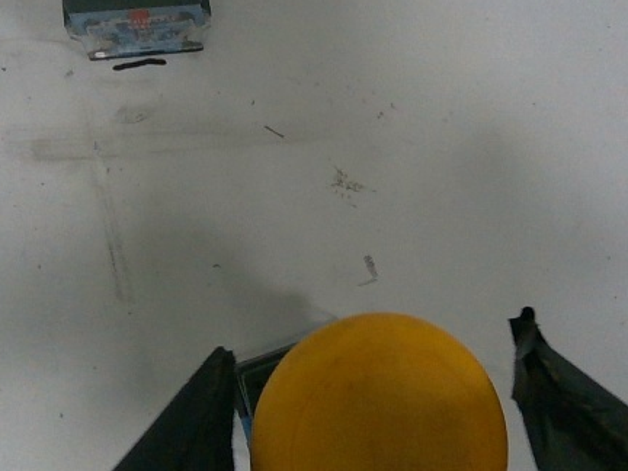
(1) Pick the nearer of point (x=169, y=358) and point (x=534, y=157).
Solution: point (x=169, y=358)
(2) I'd like the distance from the camera to point (x=259, y=349).
Solution: 156 millimetres
(3) Looking at this photo, is point (x=153, y=138) or point (x=586, y=16) farther from where the picture was taken?
Solution: point (x=586, y=16)
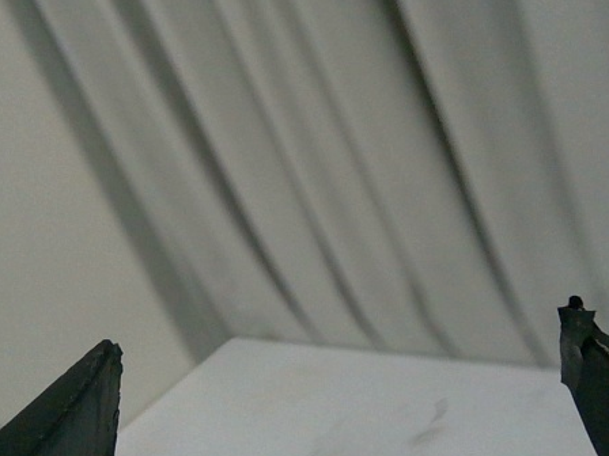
(4) Pick the nearer of point (x=407, y=413) and point (x=530, y=189).
Solution: point (x=530, y=189)
(5) I'd like the distance from the camera to point (x=84, y=91).
Solution: 807 millimetres
(6) Looking at this photo, is point (x=471, y=236) or point (x=94, y=443) farther from where the picture was taken?
Solution: point (x=471, y=236)
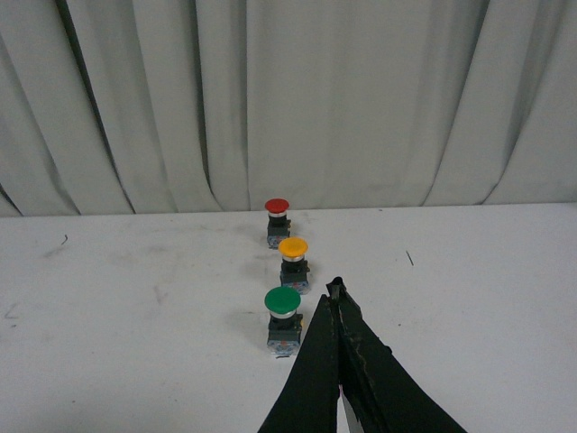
(7) Pick the nearer of point (x=531, y=289) and point (x=169, y=209).
Solution: point (x=531, y=289)
(8) I'd like the distance from the camera to point (x=266, y=251).
Solution: 587 millimetres
(9) Looking at this photo, is point (x=88, y=364) or point (x=484, y=237) farther from where the picture was taken?
Solution: point (x=484, y=237)
